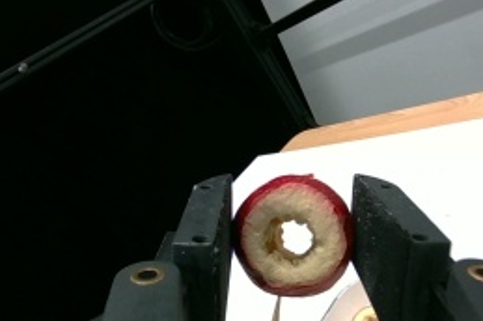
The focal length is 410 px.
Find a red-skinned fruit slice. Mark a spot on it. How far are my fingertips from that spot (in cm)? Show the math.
Where the fingertips would meet: at (290, 206), depth ~ 11.2 cm
Red-skinned fruit slice: at (293, 198), depth ~ 8.3 cm
Forward = object depth - fingertip depth = 8.3 - 11.2 = -2.9 cm
Right of the fingertips ~ -0.2 cm
Down from the fingertips ~ -0.3 cm
Distance = sqrt(forward**2 + right**2 + down**2) = sqrt((-2.9)**2 + (-0.2)**2 + (-0.3)**2) = 2.9 cm
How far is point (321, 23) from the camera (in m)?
1.607
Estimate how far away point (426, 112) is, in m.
0.494
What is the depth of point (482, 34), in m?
1.312
